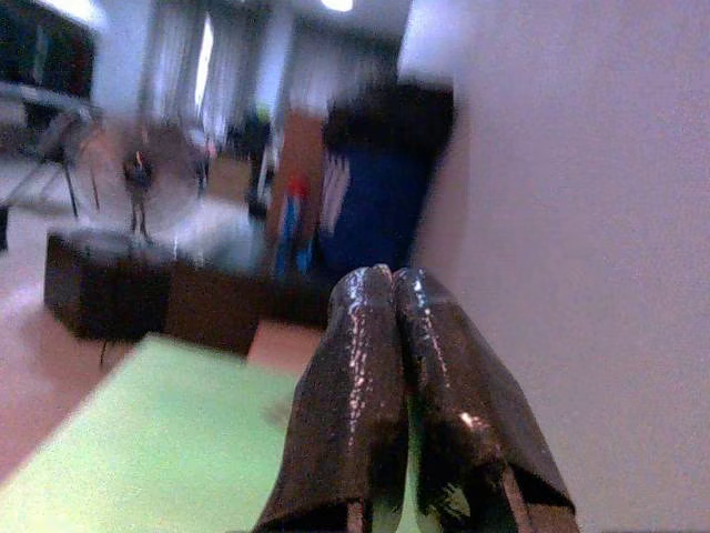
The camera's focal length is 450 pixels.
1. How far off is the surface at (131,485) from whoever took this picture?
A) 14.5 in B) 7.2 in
A)
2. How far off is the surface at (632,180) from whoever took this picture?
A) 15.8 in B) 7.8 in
A)
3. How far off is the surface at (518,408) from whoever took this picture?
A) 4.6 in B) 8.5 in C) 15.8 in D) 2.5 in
D)
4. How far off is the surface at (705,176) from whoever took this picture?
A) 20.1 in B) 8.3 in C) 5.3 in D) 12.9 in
D)
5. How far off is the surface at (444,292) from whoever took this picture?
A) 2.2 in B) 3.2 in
B)
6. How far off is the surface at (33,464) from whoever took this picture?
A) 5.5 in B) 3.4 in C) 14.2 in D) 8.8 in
C)
